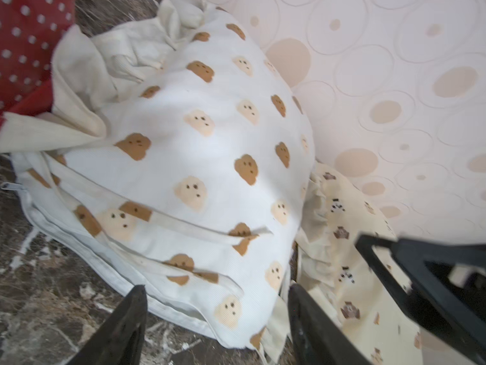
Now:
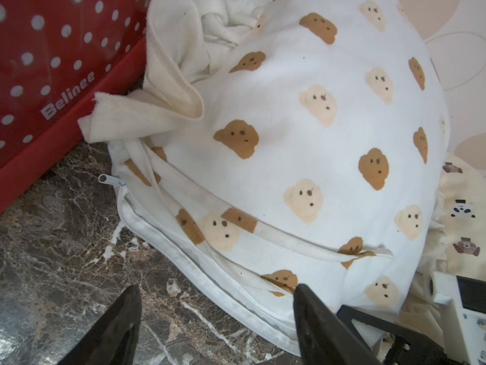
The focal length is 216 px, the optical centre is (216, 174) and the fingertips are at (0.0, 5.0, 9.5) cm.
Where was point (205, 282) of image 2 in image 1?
[118, 280]
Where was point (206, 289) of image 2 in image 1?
[120, 287]
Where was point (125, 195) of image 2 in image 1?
[32, 202]
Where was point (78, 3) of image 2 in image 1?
out of view
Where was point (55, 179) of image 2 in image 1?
out of view
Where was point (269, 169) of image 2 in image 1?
[159, 168]
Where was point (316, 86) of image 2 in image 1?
[197, 110]
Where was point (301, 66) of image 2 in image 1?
[186, 96]
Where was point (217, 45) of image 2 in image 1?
[125, 80]
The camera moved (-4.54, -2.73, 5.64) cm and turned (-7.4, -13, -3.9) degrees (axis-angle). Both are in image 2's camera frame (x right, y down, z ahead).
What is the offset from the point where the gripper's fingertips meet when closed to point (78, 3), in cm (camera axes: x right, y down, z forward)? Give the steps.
Match in image 1: out of view, so can't triangulate
Depth by eye ≈ 10.7 cm
Right of the camera ≈ -6.9 cm
Down from the camera ≈ -8.0 cm
Offset = (right, down, depth) - fingertips = (-6.9, -8.0, 10.7) - (0.0, 5.0, 9.5) = (-6.9, -13.0, 1.2) cm
Between the fingers? no
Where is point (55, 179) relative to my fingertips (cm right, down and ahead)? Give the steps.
Match in image 1: out of view, so can't triangulate
Depth by eye ≈ 17.8 cm
Right of the camera = (x - centre x) * depth / focal length = (55 - 216) * 17.8 / 216 = -13.3 cm
Down from the camera = (y - centre y) * depth / focal length = (179 - 174) * 17.8 / 216 = 0.4 cm
Offset = (right, down, depth) - fingertips = (-13.3, 0.4, 17.8) - (0.0, 5.0, 9.5) = (-13.3, -4.6, 8.3) cm
Between the fingers? no
